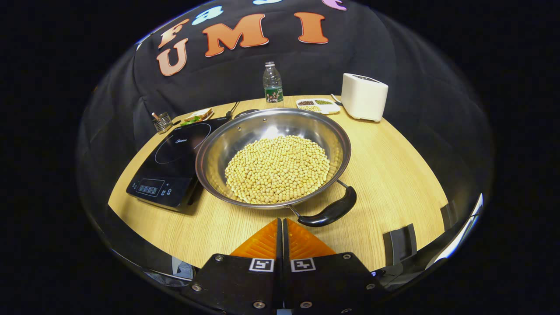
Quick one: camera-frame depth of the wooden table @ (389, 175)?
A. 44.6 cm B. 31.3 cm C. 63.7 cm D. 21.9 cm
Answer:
D. 21.9 cm
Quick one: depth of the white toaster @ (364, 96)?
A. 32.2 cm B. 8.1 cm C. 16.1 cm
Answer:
A. 32.2 cm
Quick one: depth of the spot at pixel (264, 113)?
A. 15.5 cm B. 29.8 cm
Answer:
B. 29.8 cm
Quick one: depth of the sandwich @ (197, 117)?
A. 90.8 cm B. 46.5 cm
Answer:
B. 46.5 cm
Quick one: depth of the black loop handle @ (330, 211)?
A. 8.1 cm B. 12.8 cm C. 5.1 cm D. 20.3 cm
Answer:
B. 12.8 cm
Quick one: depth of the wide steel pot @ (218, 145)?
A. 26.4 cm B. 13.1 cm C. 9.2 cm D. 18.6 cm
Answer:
A. 26.4 cm
